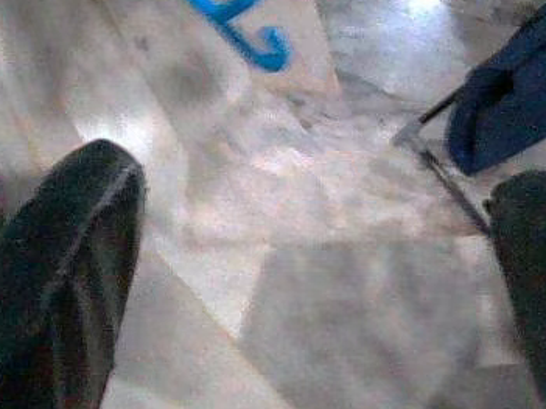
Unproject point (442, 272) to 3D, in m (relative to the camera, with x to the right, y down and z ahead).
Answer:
(0.304, 0.122, 1.147)

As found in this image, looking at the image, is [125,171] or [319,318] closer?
[125,171]

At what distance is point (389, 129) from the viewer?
1238 millimetres

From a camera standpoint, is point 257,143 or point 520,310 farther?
point 257,143

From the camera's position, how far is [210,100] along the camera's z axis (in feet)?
3.435

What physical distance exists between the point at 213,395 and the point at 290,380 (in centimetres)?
11.8

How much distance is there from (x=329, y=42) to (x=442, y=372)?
65.3 cm

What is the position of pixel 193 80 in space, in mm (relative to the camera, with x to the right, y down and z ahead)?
(-132, -207, 1045)

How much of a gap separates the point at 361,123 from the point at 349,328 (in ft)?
1.333

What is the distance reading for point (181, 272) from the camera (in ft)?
2.978

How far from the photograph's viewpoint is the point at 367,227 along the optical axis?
1.103 m

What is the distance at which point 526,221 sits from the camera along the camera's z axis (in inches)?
3.69

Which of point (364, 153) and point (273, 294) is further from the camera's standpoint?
point (364, 153)

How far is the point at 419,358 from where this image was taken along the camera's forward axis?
104.2cm

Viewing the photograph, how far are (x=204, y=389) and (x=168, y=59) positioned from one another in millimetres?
522

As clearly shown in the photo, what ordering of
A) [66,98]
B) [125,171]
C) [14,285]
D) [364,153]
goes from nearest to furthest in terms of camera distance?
[14,285] → [125,171] → [66,98] → [364,153]

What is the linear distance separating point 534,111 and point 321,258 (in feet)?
1.758

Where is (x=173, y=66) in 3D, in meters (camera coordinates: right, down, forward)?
(-0.164, -0.228, 1.036)

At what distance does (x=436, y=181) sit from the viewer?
1.241 metres

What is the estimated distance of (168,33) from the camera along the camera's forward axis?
1059mm

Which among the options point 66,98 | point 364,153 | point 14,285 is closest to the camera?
point 14,285

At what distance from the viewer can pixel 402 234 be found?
1138 millimetres

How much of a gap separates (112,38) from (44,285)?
100.0 centimetres
